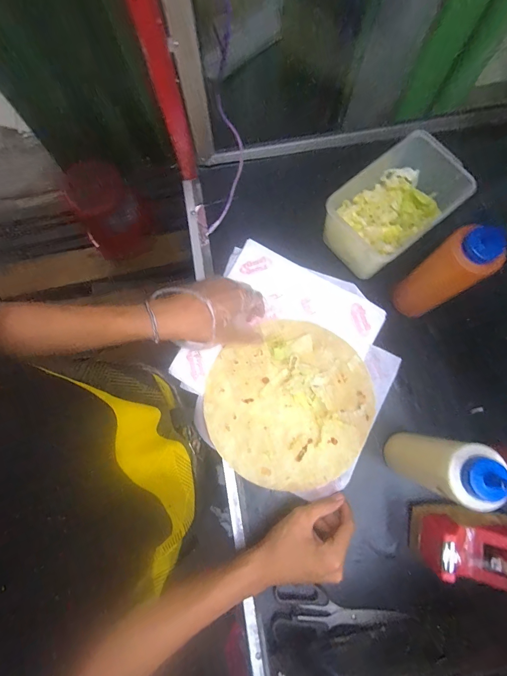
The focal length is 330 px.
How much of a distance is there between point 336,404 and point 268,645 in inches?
12.61

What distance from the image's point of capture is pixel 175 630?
378 millimetres

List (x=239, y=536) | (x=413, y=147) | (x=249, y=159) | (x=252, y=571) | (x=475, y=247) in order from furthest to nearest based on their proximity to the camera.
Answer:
(x=249, y=159) → (x=413, y=147) → (x=239, y=536) → (x=252, y=571) → (x=475, y=247)

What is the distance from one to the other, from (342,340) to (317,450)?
0.567ft

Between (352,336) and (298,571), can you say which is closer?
(298,571)

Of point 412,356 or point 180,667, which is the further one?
point 180,667

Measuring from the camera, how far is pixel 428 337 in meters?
0.561

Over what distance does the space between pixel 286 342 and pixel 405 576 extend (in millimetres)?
362

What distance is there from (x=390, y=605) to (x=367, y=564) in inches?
2.08

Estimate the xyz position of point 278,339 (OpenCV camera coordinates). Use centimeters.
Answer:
(4.0, 0.2, 52.1)

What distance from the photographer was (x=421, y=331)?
0.561m

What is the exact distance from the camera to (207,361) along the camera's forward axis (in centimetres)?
51.3

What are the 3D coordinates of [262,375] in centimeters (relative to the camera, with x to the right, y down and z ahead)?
(1.4, 5.9, 51.7)

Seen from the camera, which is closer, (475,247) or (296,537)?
(475,247)

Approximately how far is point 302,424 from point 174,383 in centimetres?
20.1

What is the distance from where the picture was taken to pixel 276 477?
483 mm

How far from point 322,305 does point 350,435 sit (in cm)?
20.8

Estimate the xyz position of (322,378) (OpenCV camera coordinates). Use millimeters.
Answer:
(104, 61, 505)

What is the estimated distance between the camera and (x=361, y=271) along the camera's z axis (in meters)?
0.541

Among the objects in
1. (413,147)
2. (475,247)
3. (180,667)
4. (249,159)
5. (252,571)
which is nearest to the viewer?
(475,247)

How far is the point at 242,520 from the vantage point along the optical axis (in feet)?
1.579

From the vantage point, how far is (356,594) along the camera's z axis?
0.453m

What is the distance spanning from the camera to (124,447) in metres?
0.337
